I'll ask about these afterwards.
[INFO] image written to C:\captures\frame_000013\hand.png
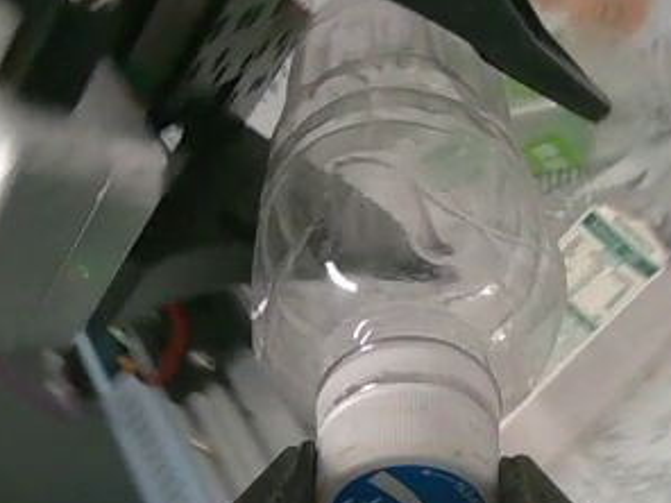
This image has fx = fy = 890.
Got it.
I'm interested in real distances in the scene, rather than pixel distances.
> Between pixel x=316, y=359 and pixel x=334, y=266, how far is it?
1.8 cm.
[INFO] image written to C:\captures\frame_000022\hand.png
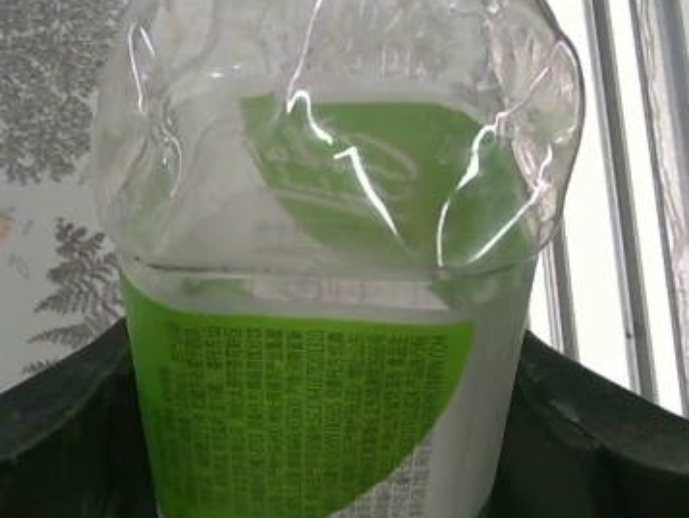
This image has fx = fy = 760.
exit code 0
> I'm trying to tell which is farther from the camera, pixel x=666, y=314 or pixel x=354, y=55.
Pixel x=666, y=314.
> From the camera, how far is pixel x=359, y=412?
8.7 cm.
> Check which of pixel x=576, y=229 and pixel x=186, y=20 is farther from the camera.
Pixel x=576, y=229.
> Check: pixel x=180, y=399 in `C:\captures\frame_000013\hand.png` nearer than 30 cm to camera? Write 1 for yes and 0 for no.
0
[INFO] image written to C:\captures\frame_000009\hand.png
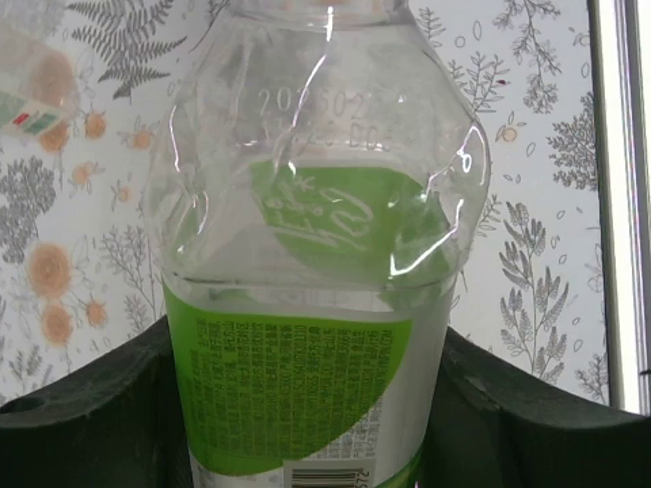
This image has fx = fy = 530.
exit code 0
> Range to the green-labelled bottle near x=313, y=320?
7.9 cm.
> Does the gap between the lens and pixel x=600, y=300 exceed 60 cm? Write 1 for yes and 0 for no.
0
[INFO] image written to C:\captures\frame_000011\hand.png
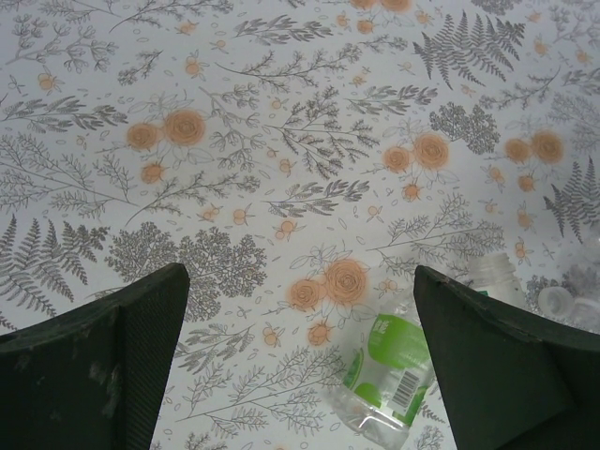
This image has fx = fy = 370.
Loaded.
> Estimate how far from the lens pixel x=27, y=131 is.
34.4 cm.
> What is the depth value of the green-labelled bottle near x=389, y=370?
29.4 cm.
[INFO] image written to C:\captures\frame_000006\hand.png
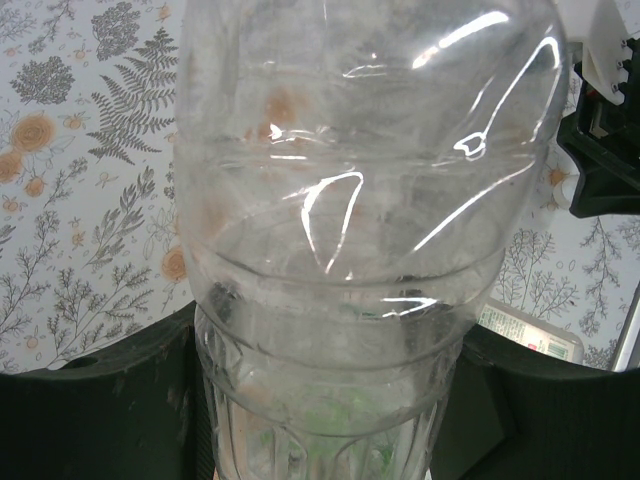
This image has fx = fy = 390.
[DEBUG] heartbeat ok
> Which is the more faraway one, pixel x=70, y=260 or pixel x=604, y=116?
Pixel x=70, y=260.
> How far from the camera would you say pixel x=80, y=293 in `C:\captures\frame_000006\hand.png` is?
34.7 cm.
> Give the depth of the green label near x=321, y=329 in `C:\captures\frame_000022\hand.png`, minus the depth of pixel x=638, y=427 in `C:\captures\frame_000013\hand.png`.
-30.6 cm.
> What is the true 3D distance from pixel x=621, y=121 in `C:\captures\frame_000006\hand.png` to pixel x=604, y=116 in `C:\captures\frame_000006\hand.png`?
0.9 cm.
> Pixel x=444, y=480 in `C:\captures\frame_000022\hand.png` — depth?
9.7 cm.
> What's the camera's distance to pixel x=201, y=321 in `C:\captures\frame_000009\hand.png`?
8.1 cm.
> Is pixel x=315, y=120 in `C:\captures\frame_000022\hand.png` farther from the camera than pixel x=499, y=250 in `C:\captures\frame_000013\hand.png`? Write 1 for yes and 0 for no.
0
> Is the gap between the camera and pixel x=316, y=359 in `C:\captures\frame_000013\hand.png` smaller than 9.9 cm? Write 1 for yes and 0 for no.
0
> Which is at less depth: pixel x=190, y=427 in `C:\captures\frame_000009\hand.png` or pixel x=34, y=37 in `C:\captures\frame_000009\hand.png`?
Pixel x=190, y=427 in `C:\captures\frame_000009\hand.png`.
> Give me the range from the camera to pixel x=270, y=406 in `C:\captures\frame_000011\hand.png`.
32.9 cm.
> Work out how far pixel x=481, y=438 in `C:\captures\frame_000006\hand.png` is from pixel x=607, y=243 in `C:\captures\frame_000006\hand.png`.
37.4 cm.
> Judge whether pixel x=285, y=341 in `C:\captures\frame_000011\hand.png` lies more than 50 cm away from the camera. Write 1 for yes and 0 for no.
0
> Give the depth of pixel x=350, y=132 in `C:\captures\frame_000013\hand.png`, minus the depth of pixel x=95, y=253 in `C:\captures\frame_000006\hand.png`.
-17.3 cm.
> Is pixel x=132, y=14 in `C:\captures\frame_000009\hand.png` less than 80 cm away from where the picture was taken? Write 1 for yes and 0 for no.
1
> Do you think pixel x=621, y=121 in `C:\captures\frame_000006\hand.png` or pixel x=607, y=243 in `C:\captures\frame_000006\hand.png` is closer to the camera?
Pixel x=621, y=121 in `C:\captures\frame_000006\hand.png`.
